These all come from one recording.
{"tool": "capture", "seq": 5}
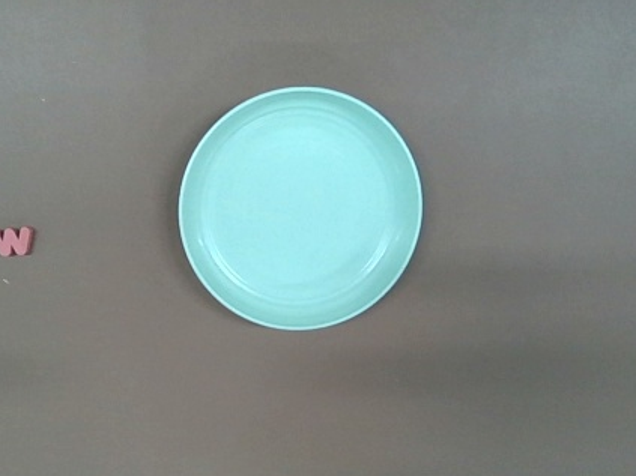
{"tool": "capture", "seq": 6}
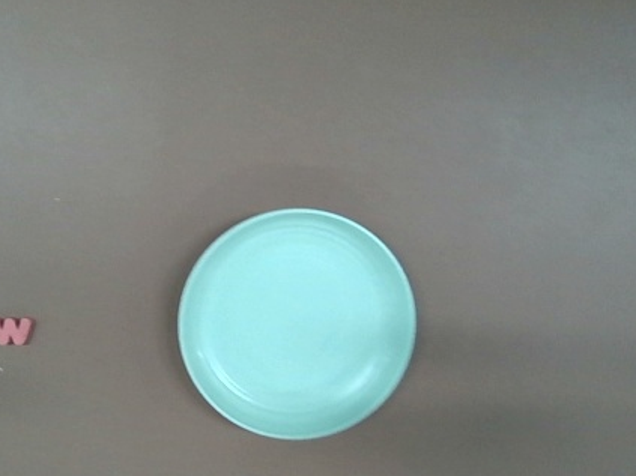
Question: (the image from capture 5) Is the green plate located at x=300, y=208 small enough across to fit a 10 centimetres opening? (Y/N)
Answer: N

